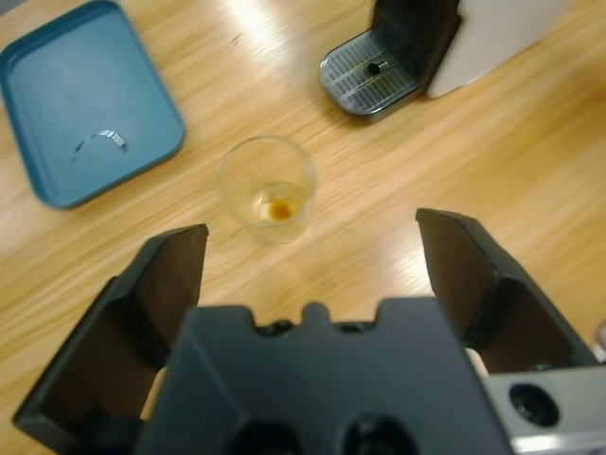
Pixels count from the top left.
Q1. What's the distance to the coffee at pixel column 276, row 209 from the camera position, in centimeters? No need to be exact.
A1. 28 cm

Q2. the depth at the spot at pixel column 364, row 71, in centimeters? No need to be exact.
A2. 29 cm

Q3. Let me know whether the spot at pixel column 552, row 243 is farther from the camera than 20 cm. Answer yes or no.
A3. yes

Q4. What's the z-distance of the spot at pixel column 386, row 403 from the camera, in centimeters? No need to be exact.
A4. 4 cm

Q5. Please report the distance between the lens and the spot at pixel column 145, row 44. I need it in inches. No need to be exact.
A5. 13 in

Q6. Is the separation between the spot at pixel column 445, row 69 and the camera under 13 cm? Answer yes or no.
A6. no

